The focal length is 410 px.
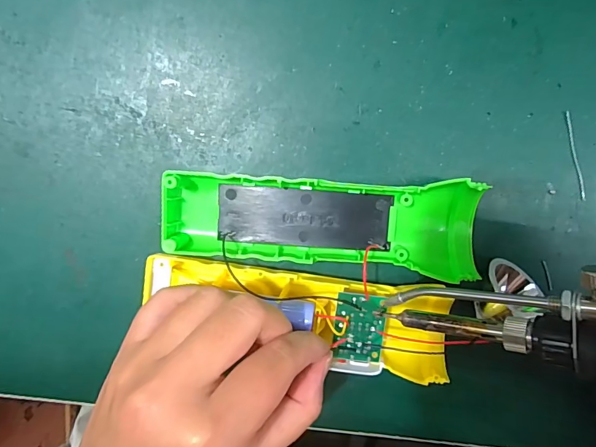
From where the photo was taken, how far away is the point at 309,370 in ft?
0.625

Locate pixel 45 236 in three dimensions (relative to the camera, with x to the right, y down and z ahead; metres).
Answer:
(-0.135, 0.007, 0.235)

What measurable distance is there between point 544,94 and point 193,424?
233 millimetres

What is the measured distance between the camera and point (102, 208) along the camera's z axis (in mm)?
234

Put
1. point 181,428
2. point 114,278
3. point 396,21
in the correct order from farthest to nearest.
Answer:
point 114,278 → point 396,21 → point 181,428

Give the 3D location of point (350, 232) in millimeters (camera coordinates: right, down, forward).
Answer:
(29, 5, 224)

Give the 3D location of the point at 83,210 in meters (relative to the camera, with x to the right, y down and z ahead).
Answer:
(-0.115, -0.007, 0.234)

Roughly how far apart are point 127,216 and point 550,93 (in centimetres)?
24.3

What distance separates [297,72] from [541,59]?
13.4 cm

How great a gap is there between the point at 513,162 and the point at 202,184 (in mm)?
173

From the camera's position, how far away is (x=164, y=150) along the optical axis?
0.229 meters

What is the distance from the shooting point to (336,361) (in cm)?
21.4

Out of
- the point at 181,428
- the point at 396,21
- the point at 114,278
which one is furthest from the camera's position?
the point at 114,278

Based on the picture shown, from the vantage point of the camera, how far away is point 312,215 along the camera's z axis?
22.4 cm

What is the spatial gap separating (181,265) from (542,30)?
23.5cm

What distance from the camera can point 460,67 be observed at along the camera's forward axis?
216 millimetres

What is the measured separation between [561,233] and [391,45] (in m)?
0.144

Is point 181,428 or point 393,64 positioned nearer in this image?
point 181,428

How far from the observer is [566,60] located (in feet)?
0.695

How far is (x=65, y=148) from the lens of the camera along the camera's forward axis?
0.752 feet

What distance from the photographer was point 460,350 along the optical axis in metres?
0.235

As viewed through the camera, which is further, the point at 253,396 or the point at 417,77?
the point at 417,77

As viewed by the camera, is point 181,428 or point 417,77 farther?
point 417,77
